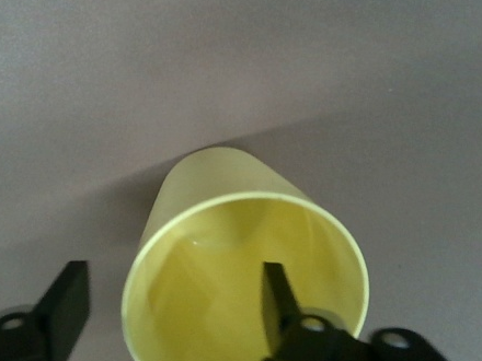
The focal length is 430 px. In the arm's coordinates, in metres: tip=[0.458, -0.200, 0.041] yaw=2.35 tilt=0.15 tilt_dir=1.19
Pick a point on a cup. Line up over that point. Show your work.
Cup: pixel (225, 217)
Spot straight below the gripper: (174, 297)
Error right in the picture: about 0.026 m
Error up in the picture: about 0.012 m
Picture right, in the arm's axes = (cos(yaw), sin(yaw)) = (cos(2.35), sin(2.35)) = (-0.703, 0.711)
Picture up, in the arm's axes = (-sin(yaw), cos(yaw)) = (-0.711, -0.703)
Move = error right * picture right + error up * picture up = 0.026 * (-0.703, 0.711) + 0.012 * (-0.711, -0.703) = (-0.027, 0.010) m
Goal = tip + move = (0.458, -0.200) + (-0.027, 0.010) = (0.431, -0.190) m
Length of the move = sqrt((-0.027)^2 + 0.010^2) = 0.029 m
Lined up before moving (within 0.02 m)? 0.029 >= 0.02, so no
